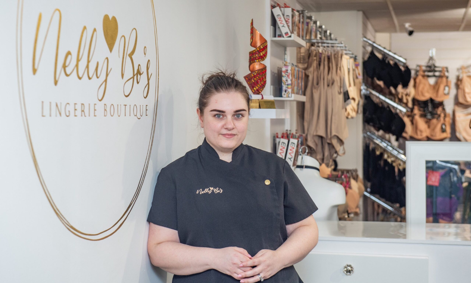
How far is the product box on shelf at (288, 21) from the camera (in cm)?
348.2
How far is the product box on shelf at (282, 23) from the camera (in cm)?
342.6
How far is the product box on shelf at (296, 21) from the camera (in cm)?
374.4
